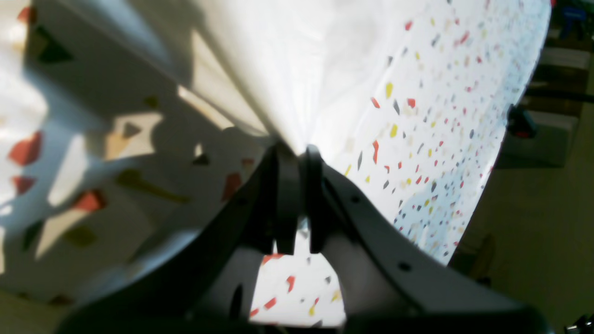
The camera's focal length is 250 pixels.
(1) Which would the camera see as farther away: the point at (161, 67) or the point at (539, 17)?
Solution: the point at (539, 17)
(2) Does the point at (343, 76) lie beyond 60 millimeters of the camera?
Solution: yes
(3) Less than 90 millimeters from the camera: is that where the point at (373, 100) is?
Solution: no
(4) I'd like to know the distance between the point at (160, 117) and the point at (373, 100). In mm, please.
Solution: 141 millimeters
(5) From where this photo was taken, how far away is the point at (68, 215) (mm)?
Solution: 91 millimeters
